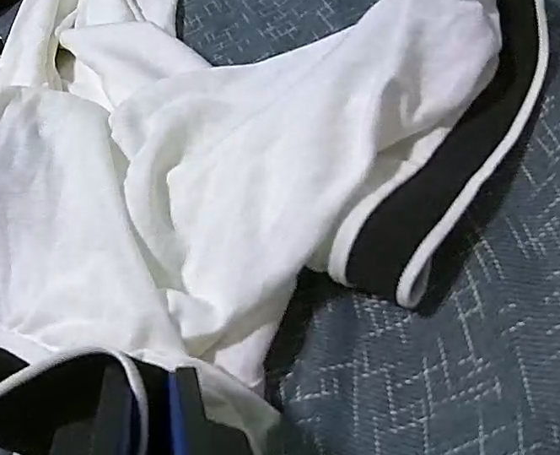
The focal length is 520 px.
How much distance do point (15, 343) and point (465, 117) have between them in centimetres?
16.5

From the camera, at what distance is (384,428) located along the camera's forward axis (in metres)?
0.119

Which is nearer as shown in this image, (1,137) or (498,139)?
(498,139)

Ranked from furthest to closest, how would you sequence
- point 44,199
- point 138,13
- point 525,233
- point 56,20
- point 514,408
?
point 56,20, point 138,13, point 44,199, point 525,233, point 514,408

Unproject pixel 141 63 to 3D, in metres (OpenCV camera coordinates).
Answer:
(-0.061, -0.076, 0.224)

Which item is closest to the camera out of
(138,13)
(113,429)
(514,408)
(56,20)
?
(113,429)

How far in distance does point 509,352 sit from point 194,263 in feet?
0.306

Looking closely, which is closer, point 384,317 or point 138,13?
point 384,317

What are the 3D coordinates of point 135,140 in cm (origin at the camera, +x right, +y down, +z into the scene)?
(-5.3, -3.3, 18.6)

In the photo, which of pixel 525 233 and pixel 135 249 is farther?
pixel 135 249

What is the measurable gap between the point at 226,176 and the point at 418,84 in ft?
0.210

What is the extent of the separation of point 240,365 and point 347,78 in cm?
8.9

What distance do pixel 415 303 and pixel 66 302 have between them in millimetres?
113

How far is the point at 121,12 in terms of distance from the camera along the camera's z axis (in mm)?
285

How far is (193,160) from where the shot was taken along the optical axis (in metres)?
0.169

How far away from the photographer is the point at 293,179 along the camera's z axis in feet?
0.464

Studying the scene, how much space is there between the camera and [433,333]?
0.127 m

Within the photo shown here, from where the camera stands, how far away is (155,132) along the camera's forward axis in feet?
0.603

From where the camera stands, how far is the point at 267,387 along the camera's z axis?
14.0 centimetres

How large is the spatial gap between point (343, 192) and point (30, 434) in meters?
0.105

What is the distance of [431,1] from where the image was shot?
147 millimetres

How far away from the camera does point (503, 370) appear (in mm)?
112

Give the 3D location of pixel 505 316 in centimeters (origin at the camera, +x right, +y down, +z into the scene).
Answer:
(5.7, 2.1, 11.9)
